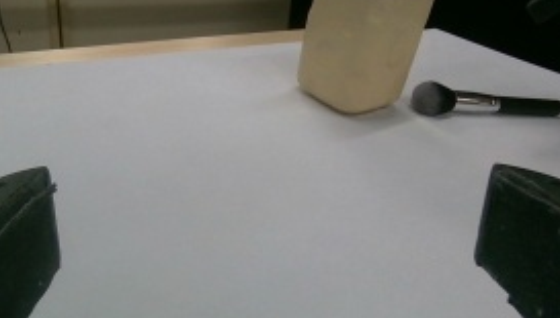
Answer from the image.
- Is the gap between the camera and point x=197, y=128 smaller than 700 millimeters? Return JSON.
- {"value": true}
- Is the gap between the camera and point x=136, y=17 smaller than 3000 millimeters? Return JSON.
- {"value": true}
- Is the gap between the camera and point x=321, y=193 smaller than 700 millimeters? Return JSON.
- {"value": true}
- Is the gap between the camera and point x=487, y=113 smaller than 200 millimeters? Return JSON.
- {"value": false}
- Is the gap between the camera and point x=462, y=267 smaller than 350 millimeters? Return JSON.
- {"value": true}
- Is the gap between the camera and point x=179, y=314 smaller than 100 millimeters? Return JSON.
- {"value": false}
